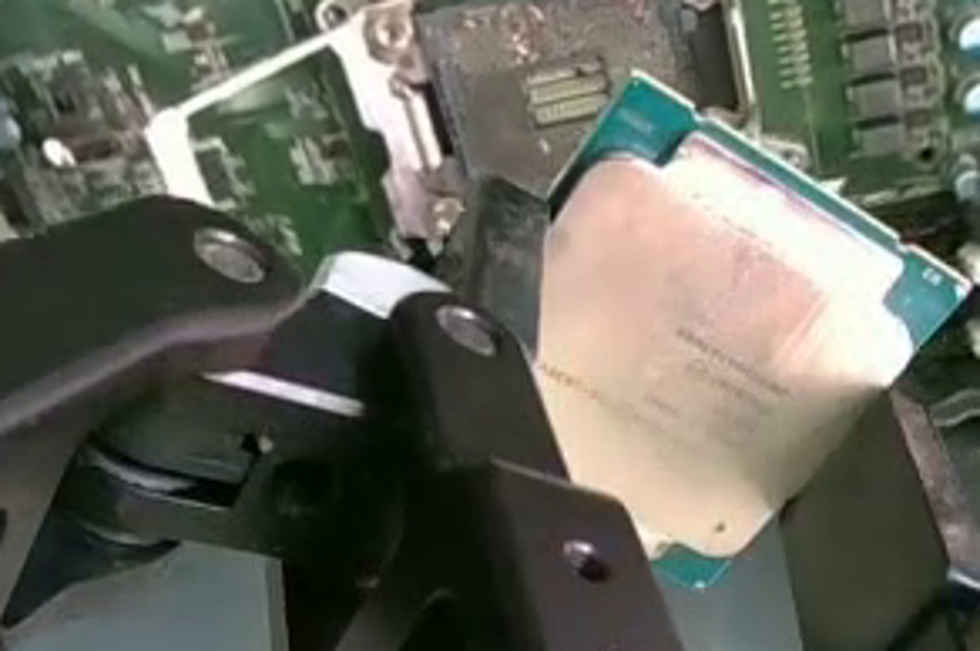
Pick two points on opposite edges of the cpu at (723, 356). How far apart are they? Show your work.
Actual size ≈ 4.2 cm
Edges: (544, 234), (841, 437)
Size in pixels = √((841 − 544)² + (437 − 234)²) = 360 px
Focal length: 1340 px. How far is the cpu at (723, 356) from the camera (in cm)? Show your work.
Distance = focal length × actual size ÷ size in pixels = 1340 × 4.2 ÷ 360 = 15.6 cm
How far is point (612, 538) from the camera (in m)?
0.090
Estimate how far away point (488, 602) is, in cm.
8.1
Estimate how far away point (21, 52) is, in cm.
30.7
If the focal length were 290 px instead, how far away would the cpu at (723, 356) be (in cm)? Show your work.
Distance = focal length × actual size ÷ size in pixels = 290 × 4.2 ÷ 360 = 3.4 cm
